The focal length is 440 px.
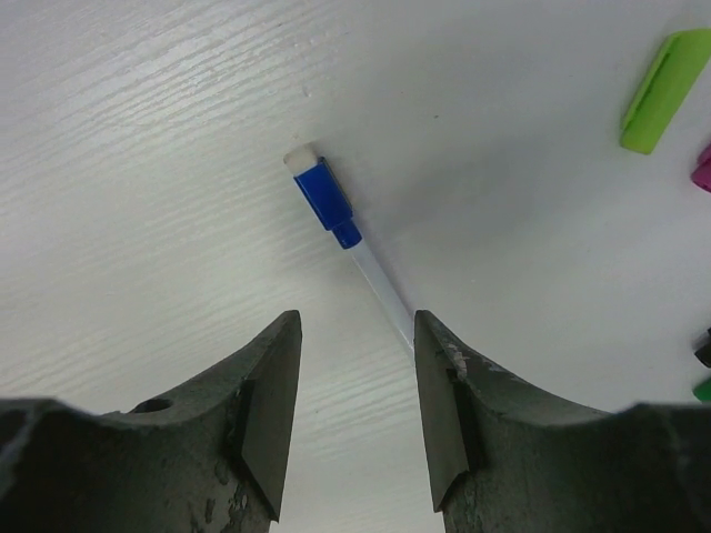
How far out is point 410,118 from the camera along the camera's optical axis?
155 mm

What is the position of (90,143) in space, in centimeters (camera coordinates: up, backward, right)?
(4.4, -15.4, -9.8)

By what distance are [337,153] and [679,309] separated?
164 millimetres

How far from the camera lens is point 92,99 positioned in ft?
0.487

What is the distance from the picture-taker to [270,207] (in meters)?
0.165

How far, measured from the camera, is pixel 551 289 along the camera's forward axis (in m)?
0.184

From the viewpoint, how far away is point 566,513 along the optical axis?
4.7 cm

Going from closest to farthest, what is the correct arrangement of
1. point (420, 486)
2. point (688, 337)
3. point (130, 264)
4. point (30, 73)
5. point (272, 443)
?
point (272, 443)
point (30, 73)
point (130, 264)
point (688, 337)
point (420, 486)

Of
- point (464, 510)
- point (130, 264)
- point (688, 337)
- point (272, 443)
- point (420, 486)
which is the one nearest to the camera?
point (464, 510)

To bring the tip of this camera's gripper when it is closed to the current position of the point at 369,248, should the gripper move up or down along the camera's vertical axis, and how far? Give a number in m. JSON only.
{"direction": "up", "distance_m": 0.026}

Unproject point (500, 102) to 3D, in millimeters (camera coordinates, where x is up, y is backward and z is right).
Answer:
(58, -154, 49)

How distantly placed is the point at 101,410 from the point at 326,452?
0.108 m

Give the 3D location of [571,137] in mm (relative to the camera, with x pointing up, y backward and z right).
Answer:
(48, -159, 77)

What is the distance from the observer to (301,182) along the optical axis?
5.93 inches

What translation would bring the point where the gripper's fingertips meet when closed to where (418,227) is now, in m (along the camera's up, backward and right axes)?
(0.034, -0.021, 0.024)

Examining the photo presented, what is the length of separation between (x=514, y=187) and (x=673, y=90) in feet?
0.195

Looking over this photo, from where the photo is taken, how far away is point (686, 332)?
0.195m

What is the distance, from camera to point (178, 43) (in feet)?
0.468

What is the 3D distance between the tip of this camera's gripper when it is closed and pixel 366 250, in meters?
0.031

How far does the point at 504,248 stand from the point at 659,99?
7.3 cm

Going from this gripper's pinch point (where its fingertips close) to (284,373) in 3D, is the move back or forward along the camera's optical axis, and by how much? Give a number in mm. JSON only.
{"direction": "back", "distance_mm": 34}

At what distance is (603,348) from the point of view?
0.645 ft

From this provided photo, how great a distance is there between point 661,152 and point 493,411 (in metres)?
0.148

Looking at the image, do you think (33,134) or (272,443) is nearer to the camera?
(272,443)

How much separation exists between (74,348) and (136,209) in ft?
0.239

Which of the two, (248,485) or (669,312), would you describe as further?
(669,312)
